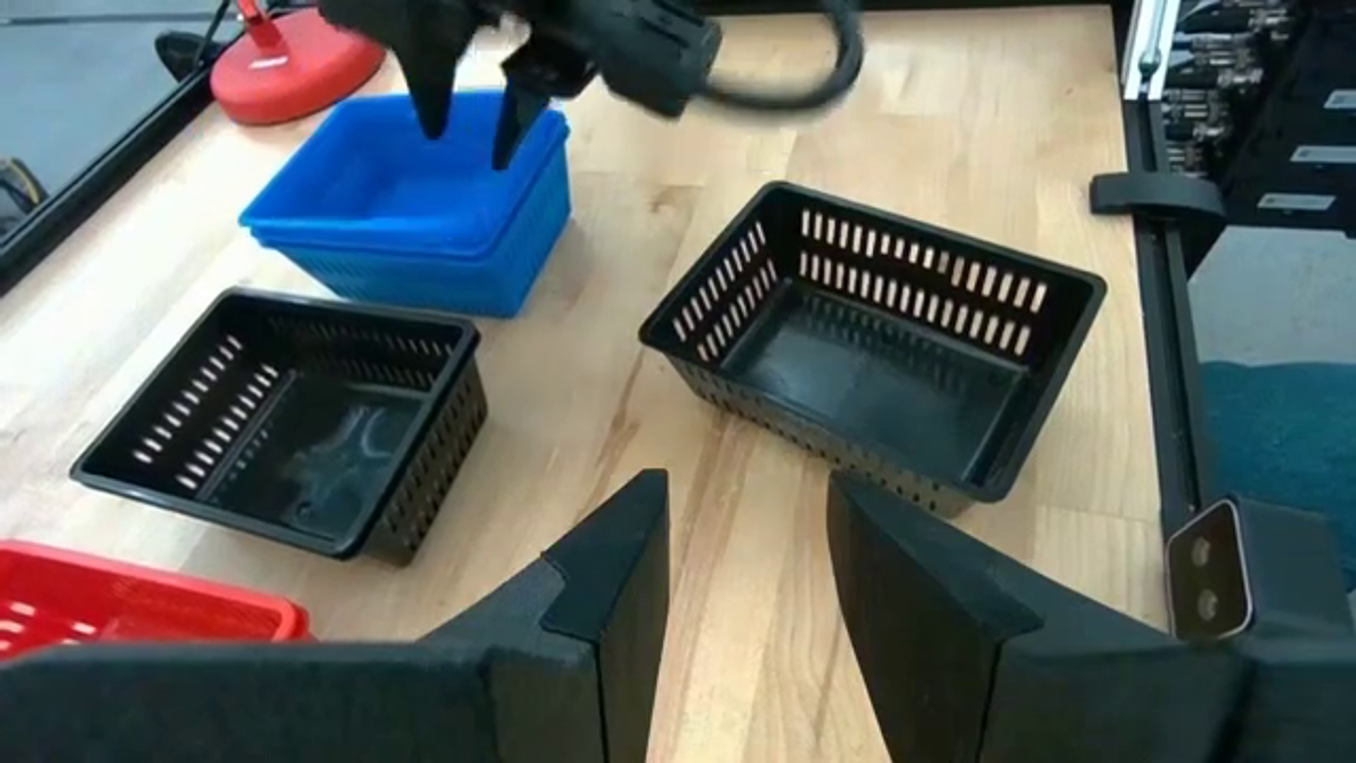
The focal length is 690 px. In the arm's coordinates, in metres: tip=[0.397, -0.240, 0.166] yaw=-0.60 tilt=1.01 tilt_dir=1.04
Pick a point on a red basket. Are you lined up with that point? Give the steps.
Red basket: pixel (77, 596)
Where the gripper would land, going straight down: (770, 730)
Offset right in the picture ≈ -0.267 m
Offset up in the picture ≈ 0.046 m
Picture right, in the arm's axes = (cos(yaw), sin(yaw)) = (cos(-0.60), sin(-0.60)) = (0.825, -0.565)
Picture up, in the arm's axes = (-sin(yaw), cos(yaw)) = (0.565, 0.825)
Move = offset right × picture right + offset up × picture up = -0.267 × (0.825, -0.565) + 0.046 × (0.565, 0.825) = (-0.194, 0.189) m
Target = tip + move = (0.397, -0.240) + (-0.194, 0.189) = (0.203, -0.051) m
Distance to move = √((-0.194)² + 0.189²) = 0.271 m
Lined up (within 0.02 m)? 0.271 ≥ 0.02, so no
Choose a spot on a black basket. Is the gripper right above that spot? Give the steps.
Black basket: pixel (293, 431)
Where the gripper would land, going straight down: (770, 730)
Offset right in the picture ≈ -0.239 m
Offset up in the picture ≈ 0.149 m
Picture right, in the arm's axes = (cos(yaw), sin(yaw)) = (cos(-0.60), sin(-0.60)) = (0.825, -0.565)
Picture up, in the arm's axes = (-sin(yaw), cos(yaw)) = (0.565, 0.825)
Move = offset right × picture right + offset up × picture up = -0.239 × (0.825, -0.565) + 0.149 × (0.565, 0.825) = (-0.113, 0.258) m
Target = tip + move = (0.397, -0.240) + (-0.113, 0.258) = (0.284, 0.018) m
Distance to move = √((-0.113)² + 0.258²) = 0.282 m
Lined up (within 0.02 m)? 0.282 ≥ 0.02, so no
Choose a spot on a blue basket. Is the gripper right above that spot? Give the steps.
Blue basket: pixel (416, 229)
Where the gripper would land, going straight down: (770, 730)
Offset right in the picture ≈ -0.152 m
Offset up in the picture ≈ 0.210 m
Picture right, in the arm's axes = (cos(yaw), sin(yaw)) = (cos(-0.60), sin(-0.60)) = (0.825, -0.565)
Picture up, in the arm's axes = (-sin(yaw), cos(yaw)) = (0.565, 0.825)
Move = offset right × picture right + offset up × picture up = -0.152 × (0.825, -0.565) + 0.210 × (0.565, 0.825) = (-0.007, 0.259) m
Target = tip + move = (0.397, -0.240) + (-0.007, 0.259) = (0.390, 0.019) m
Distance to move = √((-0.007)² + 0.259²) = 0.259 m
Lined up (within 0.02 m)? 0.259 ≥ 0.02, so no
